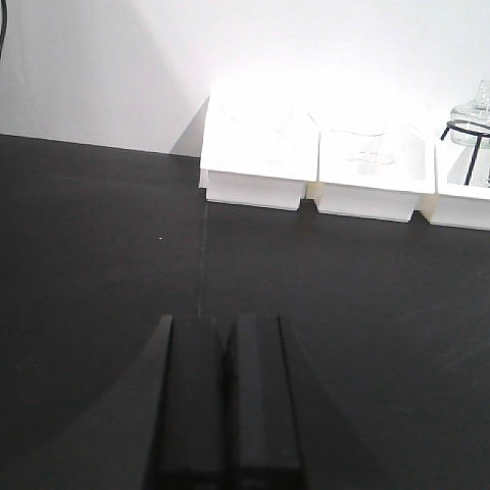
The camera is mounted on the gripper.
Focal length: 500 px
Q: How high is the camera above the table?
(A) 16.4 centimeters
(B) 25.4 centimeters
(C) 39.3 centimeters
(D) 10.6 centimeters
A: (B)
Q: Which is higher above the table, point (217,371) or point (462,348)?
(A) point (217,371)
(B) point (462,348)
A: (A)
